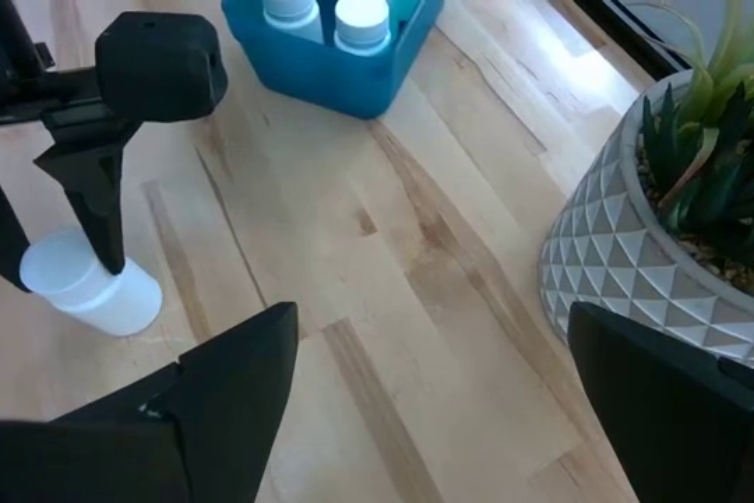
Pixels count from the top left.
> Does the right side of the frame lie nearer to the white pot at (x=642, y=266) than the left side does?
yes
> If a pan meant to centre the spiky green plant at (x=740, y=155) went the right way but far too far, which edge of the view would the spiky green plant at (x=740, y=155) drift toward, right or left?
left
